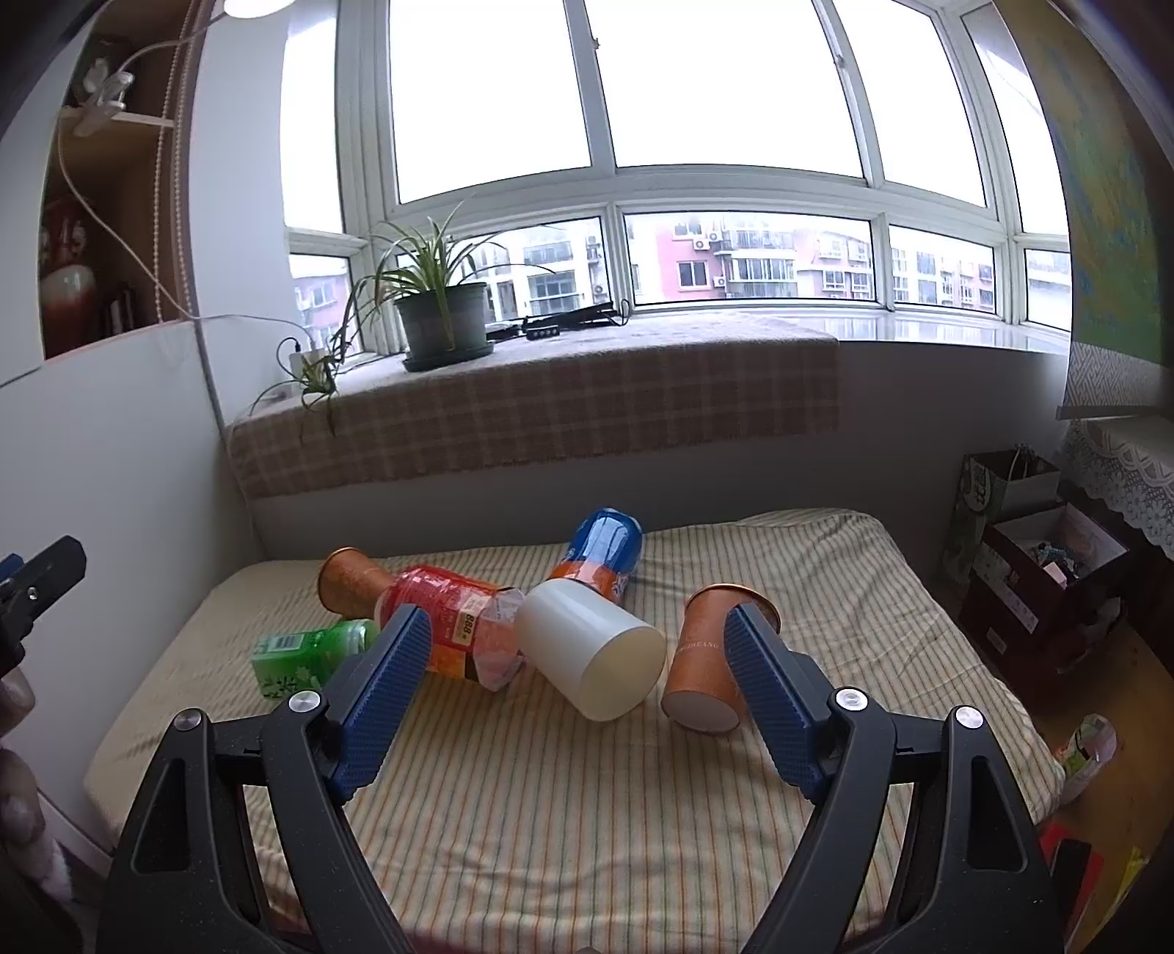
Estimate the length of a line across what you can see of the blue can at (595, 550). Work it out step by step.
True size ≈ 6.0 cm
Edge pixels: (572, 539), (635, 570)
Apparent size = √((635 − 572)² + (570 − 539)²) = 70 px
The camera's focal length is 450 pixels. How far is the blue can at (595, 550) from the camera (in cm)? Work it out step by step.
Depth = focal length × true size ÷ apparent size = 450 × 6.0 ÷ 70 = 38.6 cm
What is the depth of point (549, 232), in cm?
113.4
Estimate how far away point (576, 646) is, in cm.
26.1
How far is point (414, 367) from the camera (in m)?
0.630
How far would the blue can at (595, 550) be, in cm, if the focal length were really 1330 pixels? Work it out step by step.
Depth = focal length × true size ÷ apparent size = 1330 × 6.0 ÷ 70 = 114.0 cm
